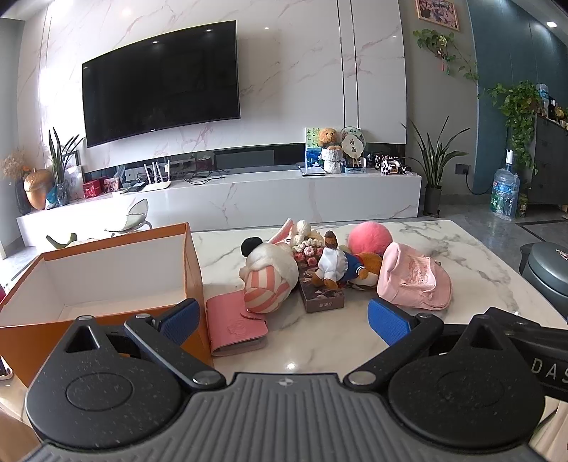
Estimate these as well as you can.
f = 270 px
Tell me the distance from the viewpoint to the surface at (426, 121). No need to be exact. That's 169 centimeters.
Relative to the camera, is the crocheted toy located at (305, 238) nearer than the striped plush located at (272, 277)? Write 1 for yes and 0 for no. 0
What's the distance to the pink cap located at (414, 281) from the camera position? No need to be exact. It's 34 centimeters away.
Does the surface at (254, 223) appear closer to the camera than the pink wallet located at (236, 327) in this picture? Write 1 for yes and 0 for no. 0
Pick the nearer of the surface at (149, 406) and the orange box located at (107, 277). It's the surface at (149, 406).
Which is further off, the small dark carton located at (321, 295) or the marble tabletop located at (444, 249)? The marble tabletop sits farther back.
